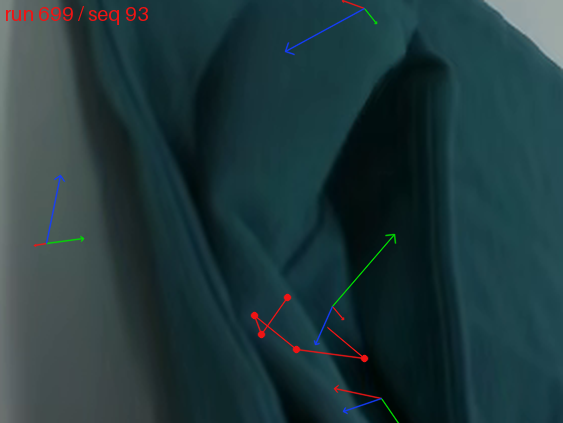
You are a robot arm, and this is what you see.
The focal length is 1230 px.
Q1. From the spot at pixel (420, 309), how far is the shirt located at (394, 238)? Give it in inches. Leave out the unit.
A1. 0.9

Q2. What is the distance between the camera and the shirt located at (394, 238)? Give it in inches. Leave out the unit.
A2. 14.1

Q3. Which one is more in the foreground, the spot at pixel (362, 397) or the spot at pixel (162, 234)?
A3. spot at pixel (162, 234)

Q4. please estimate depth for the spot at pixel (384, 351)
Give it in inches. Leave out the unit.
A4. 13.6

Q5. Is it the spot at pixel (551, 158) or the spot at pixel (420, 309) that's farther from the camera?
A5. spot at pixel (551, 158)

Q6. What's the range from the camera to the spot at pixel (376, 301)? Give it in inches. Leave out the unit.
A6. 13.8

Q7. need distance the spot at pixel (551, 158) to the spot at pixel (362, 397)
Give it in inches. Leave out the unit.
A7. 9.4

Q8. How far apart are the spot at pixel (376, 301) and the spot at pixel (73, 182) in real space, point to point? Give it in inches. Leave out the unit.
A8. 4.0

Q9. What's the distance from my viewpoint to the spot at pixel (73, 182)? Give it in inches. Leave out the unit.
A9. 11.5

